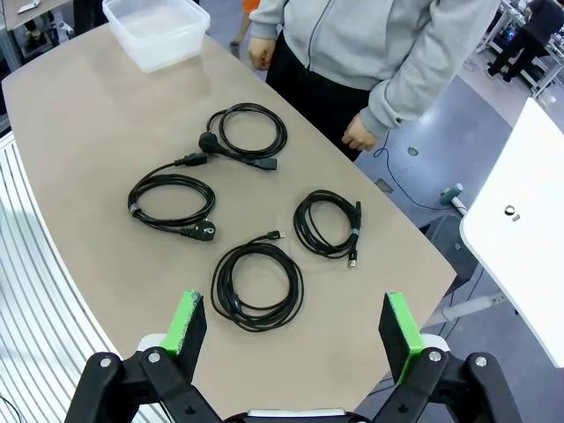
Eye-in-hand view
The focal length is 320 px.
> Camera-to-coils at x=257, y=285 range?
Approximately 53.3 centimetres.
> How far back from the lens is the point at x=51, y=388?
Approximately 47.6 centimetres.
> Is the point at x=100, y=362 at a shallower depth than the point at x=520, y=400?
Yes.
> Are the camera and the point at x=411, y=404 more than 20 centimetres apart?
No.
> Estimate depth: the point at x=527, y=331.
Approximately 157.8 centimetres.
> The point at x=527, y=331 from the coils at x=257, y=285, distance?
Approximately 207.4 centimetres.
